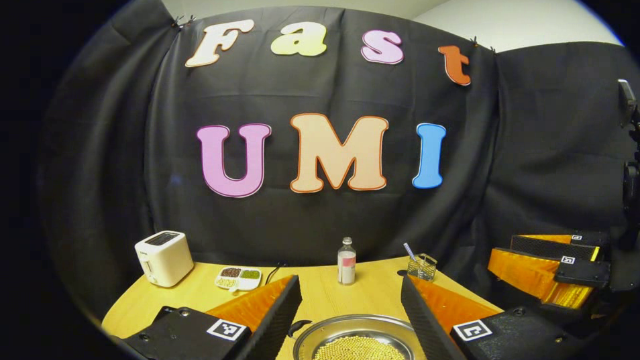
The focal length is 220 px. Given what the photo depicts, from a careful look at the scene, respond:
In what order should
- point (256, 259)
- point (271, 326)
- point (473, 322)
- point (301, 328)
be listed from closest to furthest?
point (473, 322) < point (271, 326) < point (301, 328) < point (256, 259)

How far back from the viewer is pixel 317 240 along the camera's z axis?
76.3cm

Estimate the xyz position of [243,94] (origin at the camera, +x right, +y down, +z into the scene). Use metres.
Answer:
(-0.294, -0.353, 0.702)

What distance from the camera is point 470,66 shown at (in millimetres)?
675

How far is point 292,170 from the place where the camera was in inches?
28.96

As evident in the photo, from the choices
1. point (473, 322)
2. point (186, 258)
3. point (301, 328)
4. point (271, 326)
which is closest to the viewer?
point (473, 322)

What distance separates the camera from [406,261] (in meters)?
0.74

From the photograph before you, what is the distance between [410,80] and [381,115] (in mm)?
219

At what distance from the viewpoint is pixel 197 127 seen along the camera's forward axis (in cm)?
72.0

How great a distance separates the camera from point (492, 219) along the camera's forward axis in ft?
2.22

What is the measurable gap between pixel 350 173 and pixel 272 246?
0.42 m

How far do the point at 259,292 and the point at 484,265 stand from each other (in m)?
1.07

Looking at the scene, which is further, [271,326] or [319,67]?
[319,67]

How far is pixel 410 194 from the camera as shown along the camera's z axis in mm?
748

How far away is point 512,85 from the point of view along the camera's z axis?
563 mm

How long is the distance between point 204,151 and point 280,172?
0.33 m

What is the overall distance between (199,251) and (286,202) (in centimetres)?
47.8

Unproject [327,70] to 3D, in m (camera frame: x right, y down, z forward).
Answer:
(0.014, -0.453, 0.691)

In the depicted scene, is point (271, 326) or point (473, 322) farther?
point (271, 326)

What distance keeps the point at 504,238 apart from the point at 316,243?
772 millimetres

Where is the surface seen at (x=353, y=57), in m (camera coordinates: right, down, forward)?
(0.107, -0.534, 0.693)

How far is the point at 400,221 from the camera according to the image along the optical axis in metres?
0.77

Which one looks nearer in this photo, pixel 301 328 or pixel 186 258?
pixel 301 328
